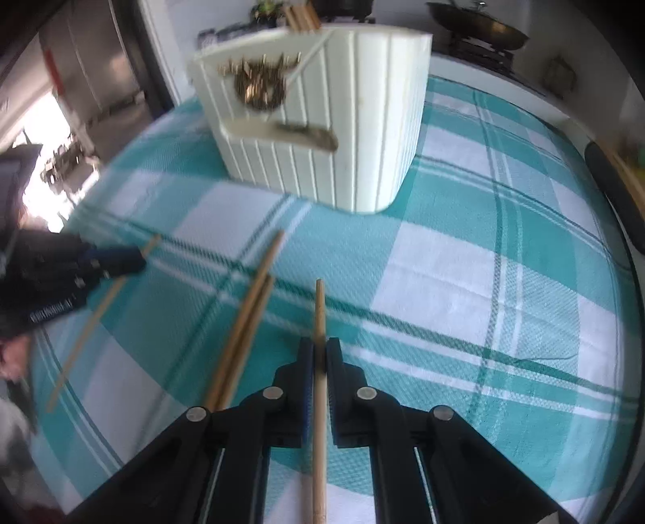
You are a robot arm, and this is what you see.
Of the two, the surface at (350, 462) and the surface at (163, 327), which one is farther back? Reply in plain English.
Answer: Looks like the surface at (163, 327).
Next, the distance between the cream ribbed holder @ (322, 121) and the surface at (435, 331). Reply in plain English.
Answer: I get 13.4 centimeters.
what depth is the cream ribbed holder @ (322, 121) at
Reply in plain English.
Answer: Its depth is about 11.7 centimeters.
